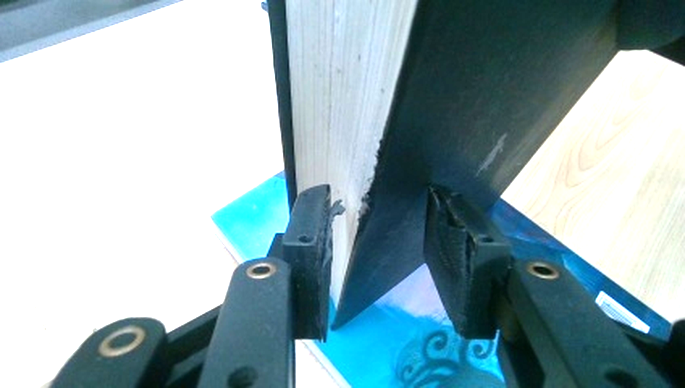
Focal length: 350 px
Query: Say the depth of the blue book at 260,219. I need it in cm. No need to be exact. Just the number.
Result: 23
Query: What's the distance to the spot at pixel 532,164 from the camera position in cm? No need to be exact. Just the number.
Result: 32
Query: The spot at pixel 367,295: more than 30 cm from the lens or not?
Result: No.
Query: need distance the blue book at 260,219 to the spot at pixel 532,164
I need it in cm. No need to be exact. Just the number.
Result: 25
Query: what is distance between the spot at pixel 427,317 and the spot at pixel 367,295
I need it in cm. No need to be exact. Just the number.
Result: 4
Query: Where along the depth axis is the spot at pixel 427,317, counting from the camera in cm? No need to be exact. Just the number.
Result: 20
